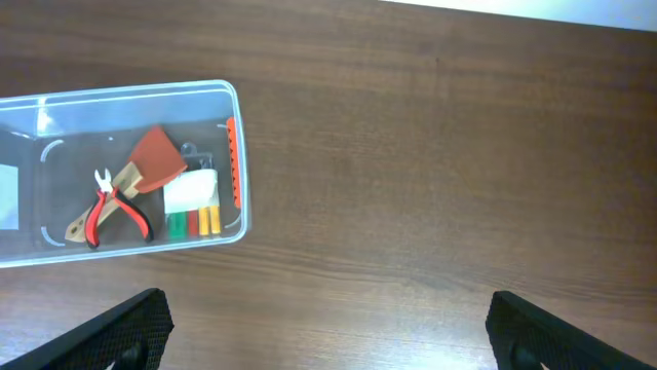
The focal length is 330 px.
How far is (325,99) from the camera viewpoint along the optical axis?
487 millimetres

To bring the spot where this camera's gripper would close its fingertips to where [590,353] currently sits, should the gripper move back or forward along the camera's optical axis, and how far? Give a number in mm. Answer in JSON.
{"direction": "back", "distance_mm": 35}

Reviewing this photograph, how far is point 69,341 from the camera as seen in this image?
6.3 cm

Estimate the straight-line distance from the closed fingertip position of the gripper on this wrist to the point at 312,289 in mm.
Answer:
371

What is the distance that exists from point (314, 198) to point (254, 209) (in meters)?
0.085

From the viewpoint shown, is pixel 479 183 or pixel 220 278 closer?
pixel 220 278

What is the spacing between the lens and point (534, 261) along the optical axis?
46.6 cm

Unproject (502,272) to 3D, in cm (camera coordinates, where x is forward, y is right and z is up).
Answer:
(46.2, 24.7, -12.4)

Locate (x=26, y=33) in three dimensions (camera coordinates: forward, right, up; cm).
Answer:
(48.2, -43.6, 21.9)

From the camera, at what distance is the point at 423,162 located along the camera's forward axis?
1.574ft

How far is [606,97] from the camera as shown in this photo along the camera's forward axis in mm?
505

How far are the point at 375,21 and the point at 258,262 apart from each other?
0.396m

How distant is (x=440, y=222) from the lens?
469mm

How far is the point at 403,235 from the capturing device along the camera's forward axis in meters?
0.464

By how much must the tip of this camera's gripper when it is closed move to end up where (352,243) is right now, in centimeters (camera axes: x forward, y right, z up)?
(36.6, 3.8, -4.7)

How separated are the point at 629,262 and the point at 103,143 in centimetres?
76.6

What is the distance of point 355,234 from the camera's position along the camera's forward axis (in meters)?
0.462

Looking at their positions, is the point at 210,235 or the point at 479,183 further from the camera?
the point at 479,183

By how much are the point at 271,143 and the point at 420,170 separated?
216mm

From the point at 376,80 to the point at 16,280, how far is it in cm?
56.1

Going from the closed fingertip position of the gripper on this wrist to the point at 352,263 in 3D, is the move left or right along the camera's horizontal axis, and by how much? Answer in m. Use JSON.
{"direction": "right", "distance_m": 0.037}

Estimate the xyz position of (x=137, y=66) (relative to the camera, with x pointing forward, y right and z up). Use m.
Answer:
(0.483, -0.275, 0.171)

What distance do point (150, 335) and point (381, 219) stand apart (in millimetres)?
400

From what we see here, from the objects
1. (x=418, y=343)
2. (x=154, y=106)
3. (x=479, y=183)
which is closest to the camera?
(x=154, y=106)

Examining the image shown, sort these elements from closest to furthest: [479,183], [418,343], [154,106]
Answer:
[154,106] → [418,343] → [479,183]

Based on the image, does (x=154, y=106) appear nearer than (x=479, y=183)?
Yes

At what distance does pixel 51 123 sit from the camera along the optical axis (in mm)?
430
